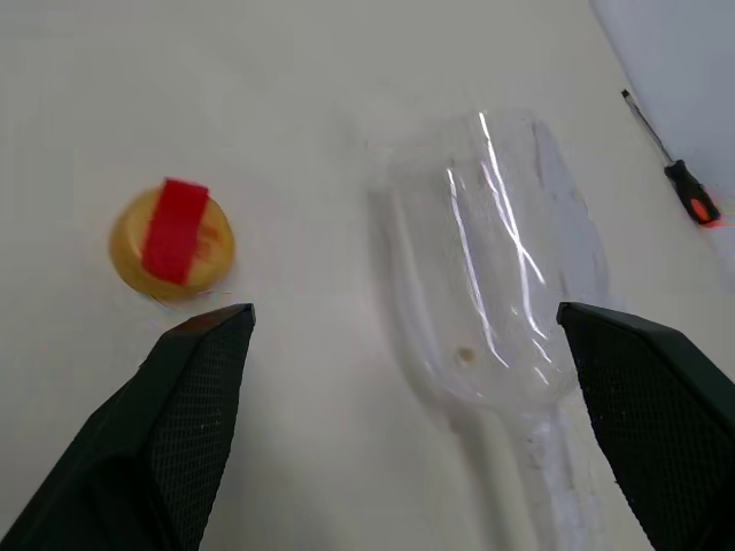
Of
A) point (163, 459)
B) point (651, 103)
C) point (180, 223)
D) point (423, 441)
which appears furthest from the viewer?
point (651, 103)

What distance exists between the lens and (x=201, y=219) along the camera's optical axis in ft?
0.39

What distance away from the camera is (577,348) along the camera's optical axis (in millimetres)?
96

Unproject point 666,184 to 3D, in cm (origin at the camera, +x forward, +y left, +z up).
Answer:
(51.6, -34.7, 10.6)

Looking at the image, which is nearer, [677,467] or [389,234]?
[677,467]

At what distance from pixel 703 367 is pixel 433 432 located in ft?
0.36

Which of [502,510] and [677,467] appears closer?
[677,467]

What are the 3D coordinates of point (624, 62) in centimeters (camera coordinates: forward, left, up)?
(52.4, -30.2, 25.1)

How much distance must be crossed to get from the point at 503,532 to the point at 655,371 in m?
0.12

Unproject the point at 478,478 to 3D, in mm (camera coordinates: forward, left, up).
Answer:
(166, -41, -76)

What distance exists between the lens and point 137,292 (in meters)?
0.12

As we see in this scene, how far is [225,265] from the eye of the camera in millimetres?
125

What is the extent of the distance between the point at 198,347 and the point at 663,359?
0.236 ft

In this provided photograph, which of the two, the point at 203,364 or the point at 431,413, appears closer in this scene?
the point at 203,364

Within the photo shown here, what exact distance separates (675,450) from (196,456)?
0.07 metres

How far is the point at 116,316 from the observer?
0.372 feet

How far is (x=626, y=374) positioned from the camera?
77 mm

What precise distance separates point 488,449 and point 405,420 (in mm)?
39

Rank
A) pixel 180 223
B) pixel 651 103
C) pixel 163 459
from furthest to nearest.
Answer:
pixel 651 103
pixel 180 223
pixel 163 459

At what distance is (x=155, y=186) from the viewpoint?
12.9cm

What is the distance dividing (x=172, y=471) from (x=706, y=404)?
73mm

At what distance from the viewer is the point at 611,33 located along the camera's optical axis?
520 mm

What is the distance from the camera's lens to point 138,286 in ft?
0.38
